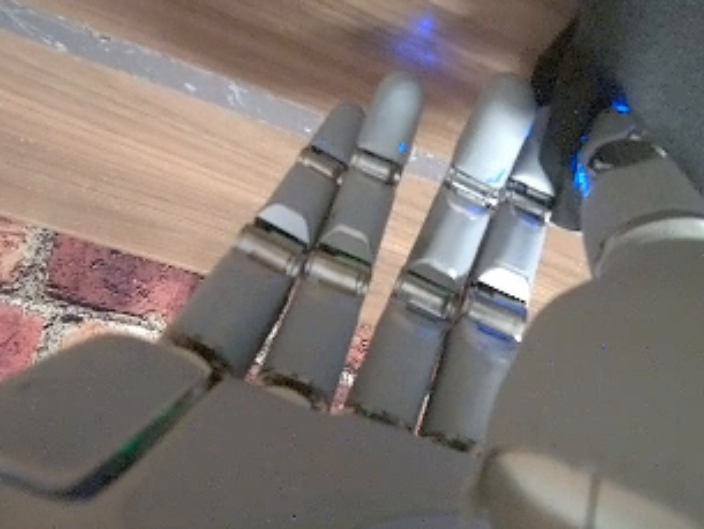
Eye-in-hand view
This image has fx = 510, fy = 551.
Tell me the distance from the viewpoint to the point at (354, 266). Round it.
about 5 inches
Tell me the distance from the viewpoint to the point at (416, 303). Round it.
about 4 inches
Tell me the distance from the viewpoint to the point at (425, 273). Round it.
about 4 inches
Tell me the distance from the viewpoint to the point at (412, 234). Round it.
about 10 inches
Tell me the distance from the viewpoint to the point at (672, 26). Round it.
about 4 inches
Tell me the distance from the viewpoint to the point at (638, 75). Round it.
about 4 inches
